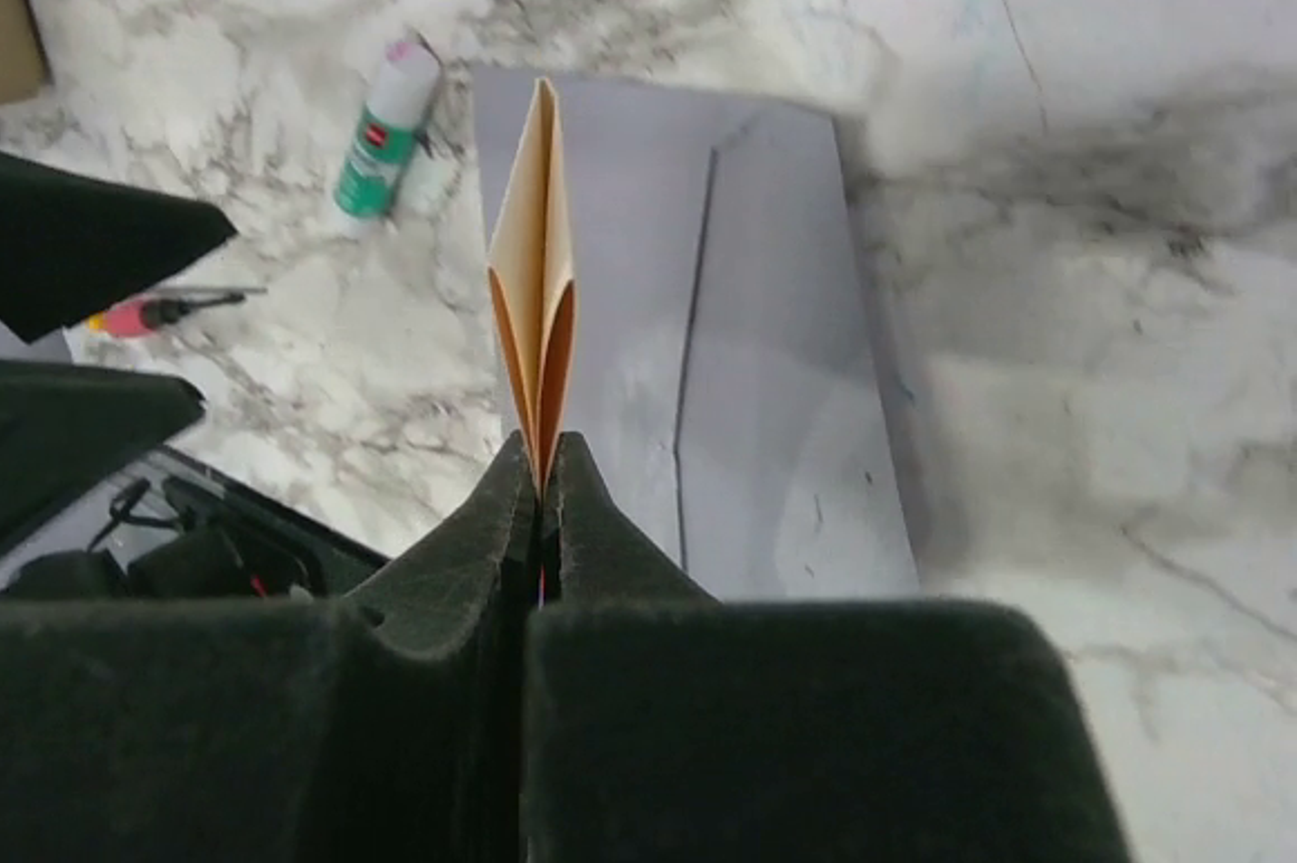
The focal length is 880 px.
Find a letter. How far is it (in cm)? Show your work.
Position in the image: (537, 262)
Edges: (491, 293), (573, 288)
Size in the image = sqrt((573 - 491)**2 + (293 - 288)**2) = 82 px
True size ~ 1.3 cm
Distance from the camera = focal length * true size / size in the image = 880 * 1.3 / 82 = 14.0 cm
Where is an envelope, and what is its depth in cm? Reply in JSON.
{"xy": [761, 352], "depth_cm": 24.5}
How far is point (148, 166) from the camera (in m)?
0.479
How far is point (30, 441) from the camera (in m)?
0.188
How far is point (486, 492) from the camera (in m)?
0.112
